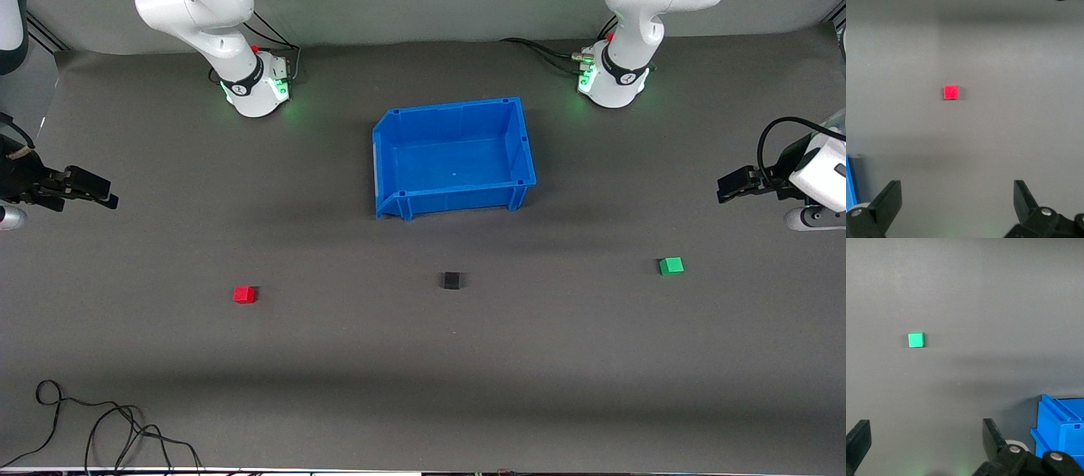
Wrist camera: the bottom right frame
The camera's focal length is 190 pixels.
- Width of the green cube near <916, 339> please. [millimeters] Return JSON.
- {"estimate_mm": 44}
